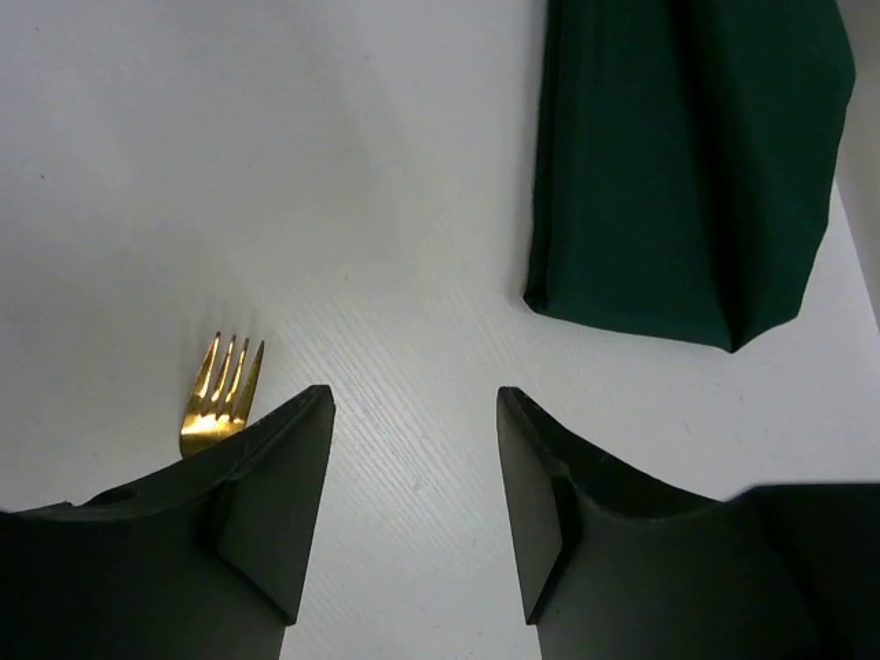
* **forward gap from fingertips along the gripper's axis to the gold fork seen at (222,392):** 3 cm
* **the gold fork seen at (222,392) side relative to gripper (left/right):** Left
